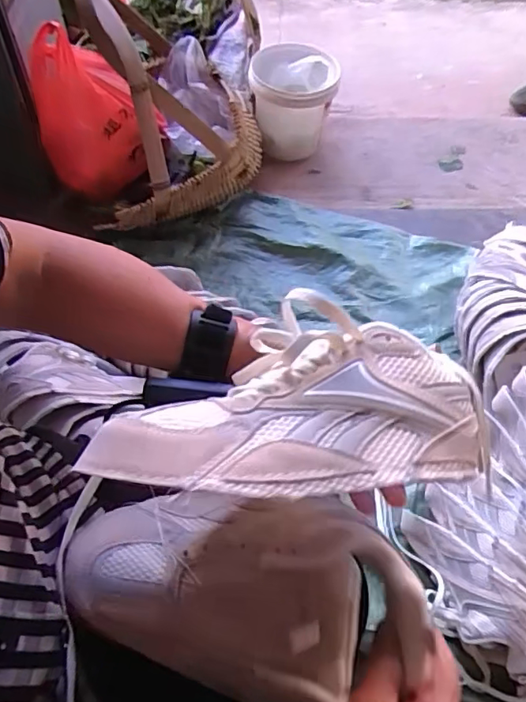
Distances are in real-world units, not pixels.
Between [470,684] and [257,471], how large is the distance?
0.64 metres

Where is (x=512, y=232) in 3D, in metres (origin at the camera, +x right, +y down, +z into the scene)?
(0.488, -0.231, 1.041)

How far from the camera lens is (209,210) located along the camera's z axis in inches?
45.38

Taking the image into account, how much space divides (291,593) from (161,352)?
0.20 metres

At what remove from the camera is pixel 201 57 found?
1.11 m

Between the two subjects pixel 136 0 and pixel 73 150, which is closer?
pixel 73 150

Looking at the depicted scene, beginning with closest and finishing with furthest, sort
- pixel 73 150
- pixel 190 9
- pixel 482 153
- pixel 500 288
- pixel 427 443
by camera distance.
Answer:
pixel 427 443, pixel 500 288, pixel 73 150, pixel 190 9, pixel 482 153

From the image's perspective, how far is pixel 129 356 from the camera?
41.8 centimetres

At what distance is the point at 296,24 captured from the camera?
5.991ft

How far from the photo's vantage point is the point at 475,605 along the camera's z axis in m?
0.67

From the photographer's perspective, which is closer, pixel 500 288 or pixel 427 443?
pixel 427 443

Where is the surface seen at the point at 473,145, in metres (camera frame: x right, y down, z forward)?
(0.551, -0.536, 1.390)

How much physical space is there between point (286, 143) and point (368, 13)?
1.00 m

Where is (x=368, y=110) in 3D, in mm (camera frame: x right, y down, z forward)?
(299, -682, 1507)

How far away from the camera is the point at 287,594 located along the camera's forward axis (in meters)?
0.31

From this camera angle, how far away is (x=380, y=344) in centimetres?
31.5

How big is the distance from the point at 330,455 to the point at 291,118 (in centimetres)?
110.9

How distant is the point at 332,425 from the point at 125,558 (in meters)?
0.18

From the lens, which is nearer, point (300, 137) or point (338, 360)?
point (338, 360)

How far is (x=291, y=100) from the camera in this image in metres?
1.18

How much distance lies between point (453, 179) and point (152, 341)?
1176 millimetres

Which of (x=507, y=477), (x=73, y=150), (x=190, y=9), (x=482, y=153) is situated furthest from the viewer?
(x=482, y=153)

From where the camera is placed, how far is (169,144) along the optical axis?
111.4 centimetres
